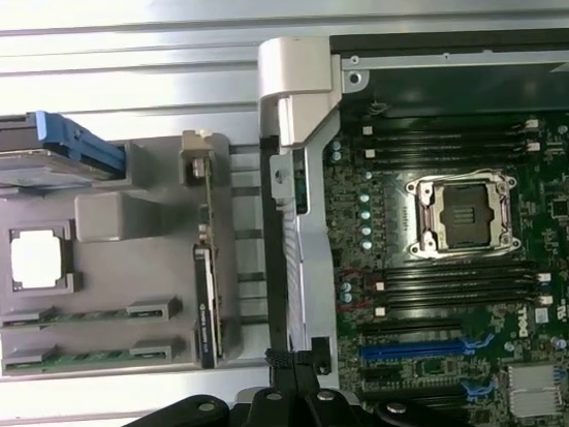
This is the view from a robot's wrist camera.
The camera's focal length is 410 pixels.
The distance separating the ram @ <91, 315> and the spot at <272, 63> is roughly 27.2 cm.
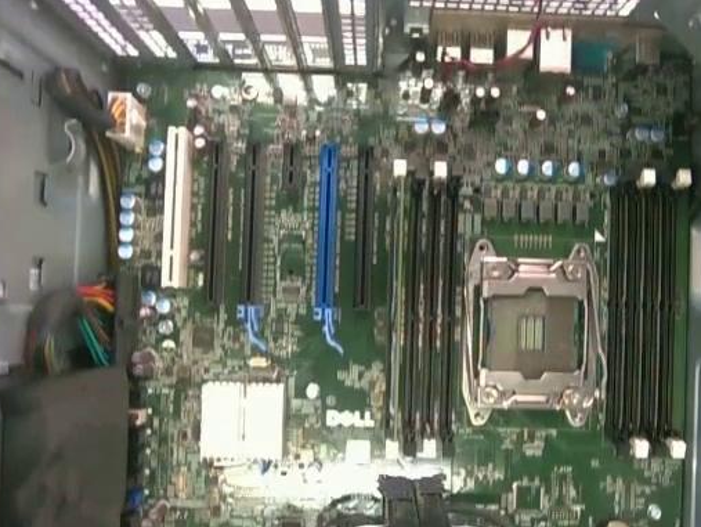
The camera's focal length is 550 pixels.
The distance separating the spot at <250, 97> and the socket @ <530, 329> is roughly 20.3 cm.
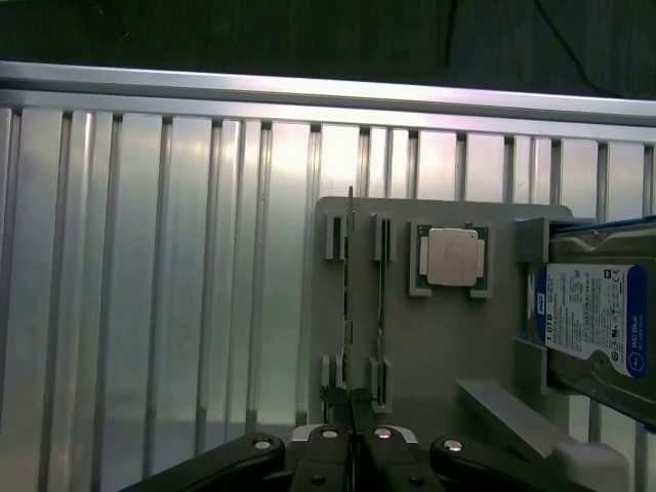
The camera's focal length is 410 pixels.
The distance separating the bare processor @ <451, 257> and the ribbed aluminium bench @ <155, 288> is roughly 23.1 cm.
